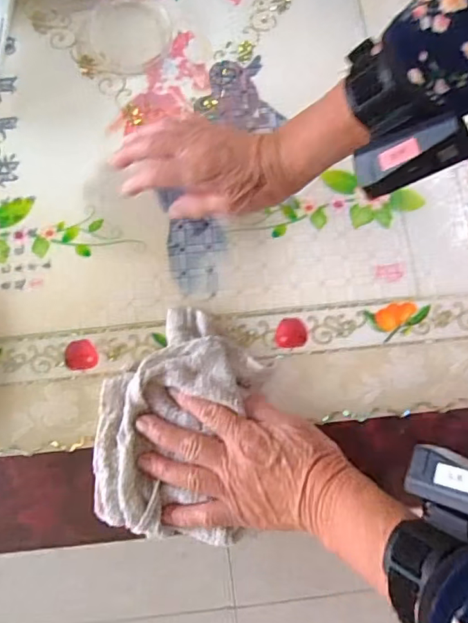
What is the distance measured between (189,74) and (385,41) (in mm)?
234

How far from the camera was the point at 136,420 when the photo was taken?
42.4 centimetres

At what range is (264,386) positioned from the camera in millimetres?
444

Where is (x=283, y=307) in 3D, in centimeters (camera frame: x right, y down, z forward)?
(4.4, -0.5, 46.2)

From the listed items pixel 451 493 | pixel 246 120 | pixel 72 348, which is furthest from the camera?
pixel 246 120

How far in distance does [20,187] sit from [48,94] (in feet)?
0.341

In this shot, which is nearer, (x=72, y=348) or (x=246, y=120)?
(x=72, y=348)

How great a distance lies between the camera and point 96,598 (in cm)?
83.2

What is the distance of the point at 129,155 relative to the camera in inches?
16.65

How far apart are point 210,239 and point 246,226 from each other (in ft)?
0.119

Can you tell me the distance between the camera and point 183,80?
1.598ft

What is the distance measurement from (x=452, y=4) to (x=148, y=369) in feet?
1.075

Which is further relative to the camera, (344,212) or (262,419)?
(344,212)

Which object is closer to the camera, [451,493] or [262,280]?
[451,493]

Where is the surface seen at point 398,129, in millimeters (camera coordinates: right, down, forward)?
(107, -120, 325)

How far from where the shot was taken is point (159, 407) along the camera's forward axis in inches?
16.86

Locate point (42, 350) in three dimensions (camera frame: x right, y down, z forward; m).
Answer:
(-0.172, 0.034, 0.439)

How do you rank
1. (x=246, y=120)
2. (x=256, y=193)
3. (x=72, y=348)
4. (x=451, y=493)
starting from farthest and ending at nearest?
(x=246, y=120) > (x=72, y=348) > (x=256, y=193) > (x=451, y=493)

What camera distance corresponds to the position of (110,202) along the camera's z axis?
45.7 centimetres

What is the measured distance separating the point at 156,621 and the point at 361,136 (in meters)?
0.805

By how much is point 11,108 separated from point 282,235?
298 millimetres

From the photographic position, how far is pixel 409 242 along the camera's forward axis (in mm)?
481

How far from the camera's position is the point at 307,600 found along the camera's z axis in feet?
2.832
